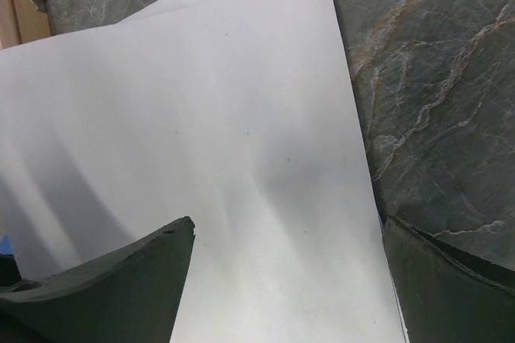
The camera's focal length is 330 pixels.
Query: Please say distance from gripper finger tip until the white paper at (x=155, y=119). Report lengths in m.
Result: 0.118
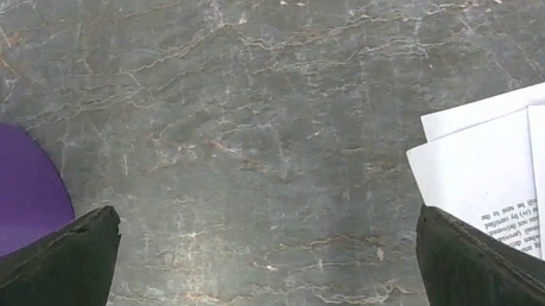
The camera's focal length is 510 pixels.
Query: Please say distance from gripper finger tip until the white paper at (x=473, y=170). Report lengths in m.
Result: 0.162
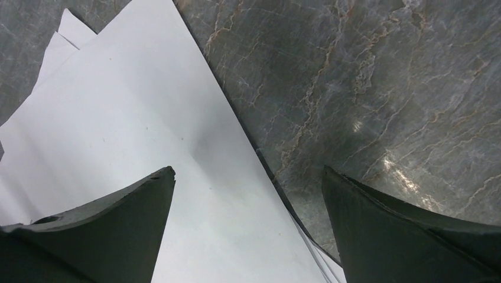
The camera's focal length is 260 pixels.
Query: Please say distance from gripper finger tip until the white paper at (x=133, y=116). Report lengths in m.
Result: 0.096
